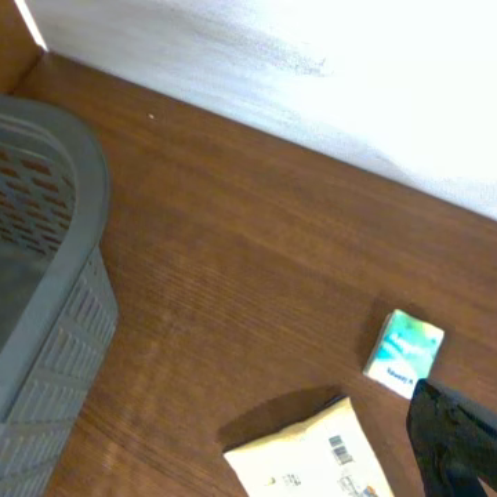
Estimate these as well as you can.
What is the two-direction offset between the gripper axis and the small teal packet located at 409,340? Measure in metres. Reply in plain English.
The alignment correction needed for the small teal packet located at 409,340 in gripper coordinates is 0.222 metres to the right and 0.212 metres down.
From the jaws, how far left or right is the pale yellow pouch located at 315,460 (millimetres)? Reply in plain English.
For the fingers to line up with the pale yellow pouch located at 315,460, the hand should shift 116 millimetres to the right.
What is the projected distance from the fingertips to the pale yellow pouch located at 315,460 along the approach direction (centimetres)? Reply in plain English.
Along the gripper's pointing direction, the pale yellow pouch located at 315,460 lies ahead of the fingertips by 21.9 centimetres.
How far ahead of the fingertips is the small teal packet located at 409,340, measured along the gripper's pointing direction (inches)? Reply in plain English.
The fingertips would draw level with the small teal packet located at 409,340 after a forward move of 11.8 inches.
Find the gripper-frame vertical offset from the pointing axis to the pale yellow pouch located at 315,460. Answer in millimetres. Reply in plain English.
In the end effector's frame, the vertical correction needed to align with the pale yellow pouch located at 315,460 is 290 millimetres down.
